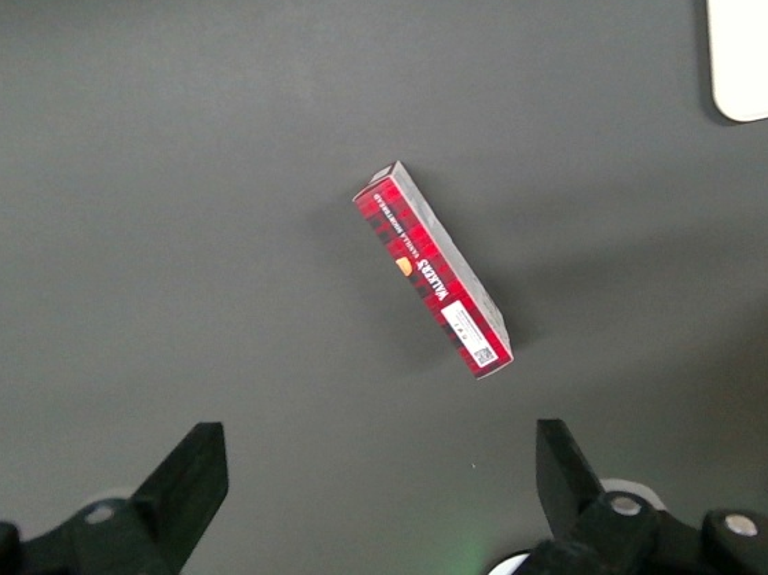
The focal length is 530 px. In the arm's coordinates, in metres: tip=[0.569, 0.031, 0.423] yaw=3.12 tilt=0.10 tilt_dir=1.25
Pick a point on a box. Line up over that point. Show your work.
Box: at (392, 203)
Spot straight below the gripper: (410, 219)
Error right in the image ≈ -0.015 m
Error up in the image ≈ 0.015 m
Image right, in the arm's axes = (cos(yaw), sin(yaw)) = (cos(3.12), sin(3.12)) = (-1.000, 0.022)
Image up, in the arm's axes = (-sin(yaw), cos(yaw)) = (-0.022, -1.000)
Move = error right · image right + error up · image up = -0.015 · (-1.000, 0.022) + 0.015 · (-0.022, -1.000) = (0.015, -0.015) m
Goal = tip + move = (0.569, 0.031) + (0.015, -0.015) = (0.584, 0.016) m
Distance to move = √(0.015² + (-0.015)²) = 0.021 m
Lined up already (within 0.02 m)? 0.021 ≥ 0.02, so no
